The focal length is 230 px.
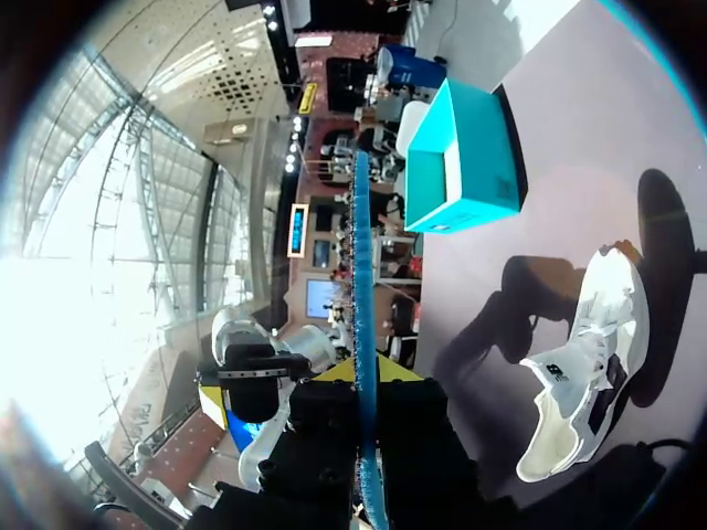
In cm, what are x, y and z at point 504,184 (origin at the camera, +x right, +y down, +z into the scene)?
(25.4, -16.3, 36.3)

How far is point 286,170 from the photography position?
621.7 centimetres

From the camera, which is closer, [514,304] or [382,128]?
[514,304]

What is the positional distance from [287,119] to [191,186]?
320.6cm

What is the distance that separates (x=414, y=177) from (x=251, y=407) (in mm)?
732

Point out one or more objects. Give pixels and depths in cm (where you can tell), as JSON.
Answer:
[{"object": "teal box", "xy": [458, 160], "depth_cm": 35.4}, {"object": "shoe", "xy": [580, 377]}, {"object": "insole", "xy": [363, 287]}]

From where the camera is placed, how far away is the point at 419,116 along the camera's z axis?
114.5 cm

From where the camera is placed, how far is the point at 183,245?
4260 millimetres

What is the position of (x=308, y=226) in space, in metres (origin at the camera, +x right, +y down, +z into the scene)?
(-1.846, -1.371, 6.878)

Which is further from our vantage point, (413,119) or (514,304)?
(413,119)

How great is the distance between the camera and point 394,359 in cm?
310.7

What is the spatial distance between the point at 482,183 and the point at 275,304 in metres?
7.296

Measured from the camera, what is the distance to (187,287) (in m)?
4.284

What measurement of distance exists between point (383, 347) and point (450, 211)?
3218 mm

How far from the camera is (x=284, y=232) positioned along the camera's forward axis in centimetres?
677.0

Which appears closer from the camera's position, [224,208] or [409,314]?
[409,314]

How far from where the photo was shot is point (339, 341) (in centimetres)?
293.5

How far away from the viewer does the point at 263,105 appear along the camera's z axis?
466.3 cm
